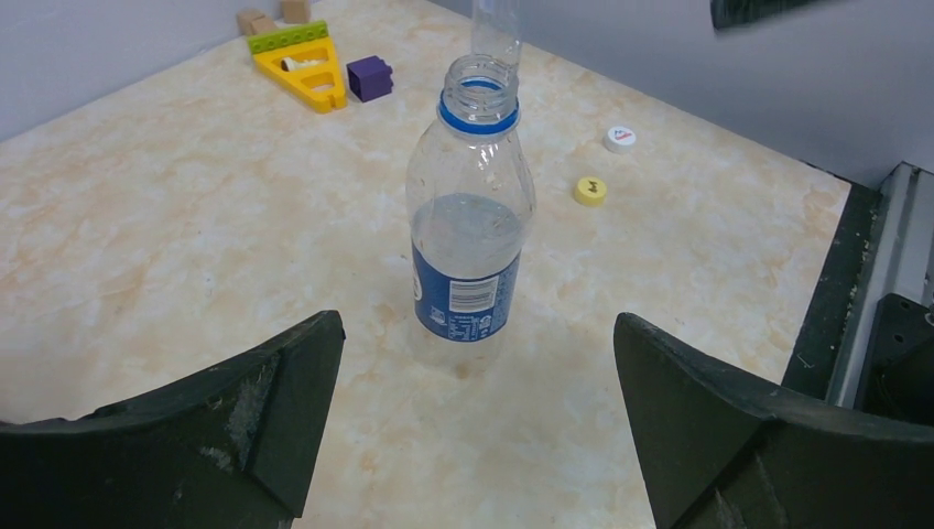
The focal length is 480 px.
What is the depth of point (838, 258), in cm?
45.4
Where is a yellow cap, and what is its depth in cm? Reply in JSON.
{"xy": [592, 187], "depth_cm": 46.3}
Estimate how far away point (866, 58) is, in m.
0.487
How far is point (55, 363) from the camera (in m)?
0.336
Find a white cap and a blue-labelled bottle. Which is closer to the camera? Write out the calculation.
White cap: at (620, 137), depth ≈ 51.0 cm
Blue-labelled bottle: at (468, 184), depth ≈ 20.7 cm
Compare the depths: 20.7 < 51.0
Closer: blue-labelled bottle
